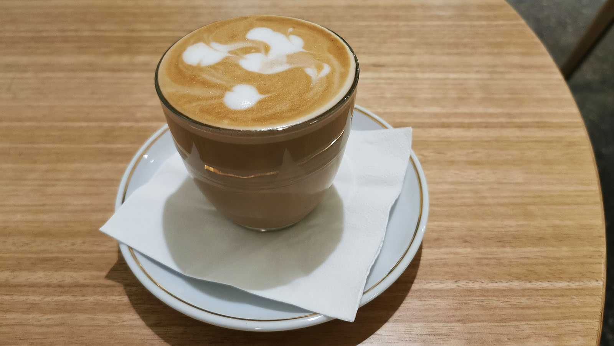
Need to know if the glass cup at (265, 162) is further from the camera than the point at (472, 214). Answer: Nope.
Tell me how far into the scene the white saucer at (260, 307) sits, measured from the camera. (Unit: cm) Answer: 23.5 cm.
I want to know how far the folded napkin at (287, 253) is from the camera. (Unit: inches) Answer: 10.2 in.
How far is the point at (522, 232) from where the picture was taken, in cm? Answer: 27.6 cm.
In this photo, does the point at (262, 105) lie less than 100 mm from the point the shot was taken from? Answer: Nope.
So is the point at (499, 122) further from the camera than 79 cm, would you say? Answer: Nope.
